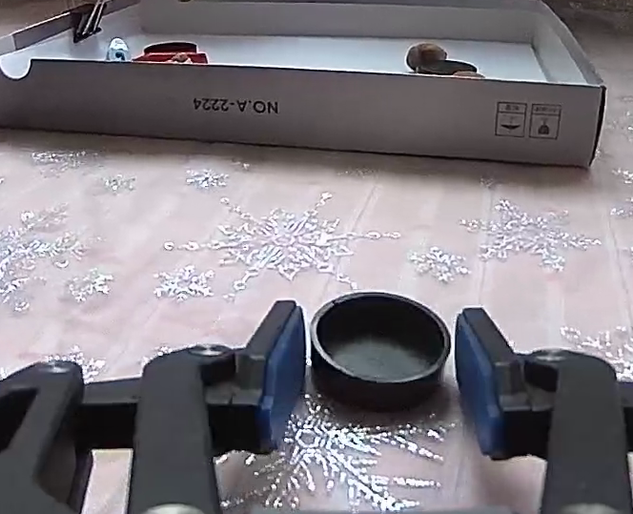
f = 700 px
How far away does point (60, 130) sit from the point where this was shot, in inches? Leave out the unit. 12.6
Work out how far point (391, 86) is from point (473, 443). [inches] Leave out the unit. 6.6
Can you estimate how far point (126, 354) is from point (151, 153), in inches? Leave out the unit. 5.4
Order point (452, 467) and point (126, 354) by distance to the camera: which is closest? point (452, 467)
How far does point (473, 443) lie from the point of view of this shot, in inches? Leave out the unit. 6.0
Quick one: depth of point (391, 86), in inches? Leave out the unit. 11.0
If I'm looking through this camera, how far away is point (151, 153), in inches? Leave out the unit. 11.7
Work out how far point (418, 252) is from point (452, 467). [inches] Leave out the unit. 3.7
